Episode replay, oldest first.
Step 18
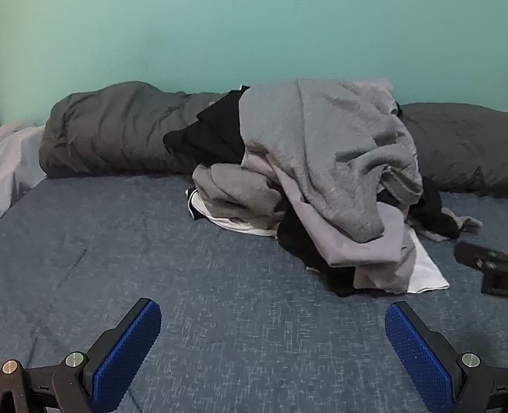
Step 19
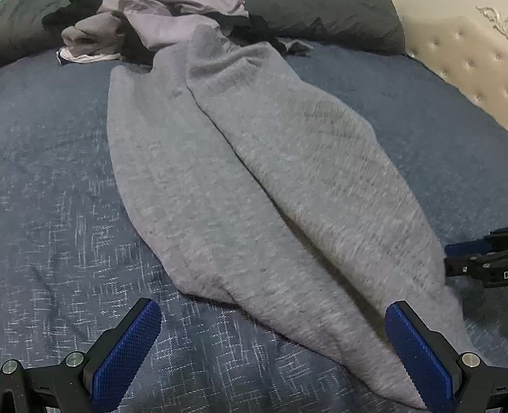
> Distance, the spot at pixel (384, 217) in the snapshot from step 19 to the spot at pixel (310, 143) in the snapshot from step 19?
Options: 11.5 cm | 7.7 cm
11.5 cm
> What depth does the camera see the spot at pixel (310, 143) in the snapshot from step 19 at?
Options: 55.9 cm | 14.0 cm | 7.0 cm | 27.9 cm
27.9 cm
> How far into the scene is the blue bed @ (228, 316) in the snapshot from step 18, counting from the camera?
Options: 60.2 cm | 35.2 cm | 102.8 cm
35.2 cm
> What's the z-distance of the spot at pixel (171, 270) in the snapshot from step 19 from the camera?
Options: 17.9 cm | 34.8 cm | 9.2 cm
17.9 cm
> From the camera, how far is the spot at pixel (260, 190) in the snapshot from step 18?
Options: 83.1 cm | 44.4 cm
44.4 cm
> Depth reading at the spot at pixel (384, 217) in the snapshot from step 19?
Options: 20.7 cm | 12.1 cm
20.7 cm
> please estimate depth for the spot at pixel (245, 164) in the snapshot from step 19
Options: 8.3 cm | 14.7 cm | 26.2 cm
26.2 cm
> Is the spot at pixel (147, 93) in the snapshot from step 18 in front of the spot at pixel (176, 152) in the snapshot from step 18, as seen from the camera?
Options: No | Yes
No
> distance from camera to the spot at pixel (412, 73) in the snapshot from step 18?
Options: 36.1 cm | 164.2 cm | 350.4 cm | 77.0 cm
77.0 cm
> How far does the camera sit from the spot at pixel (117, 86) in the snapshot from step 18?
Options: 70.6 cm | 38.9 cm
70.6 cm
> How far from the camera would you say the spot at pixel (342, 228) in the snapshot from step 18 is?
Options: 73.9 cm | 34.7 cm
34.7 cm
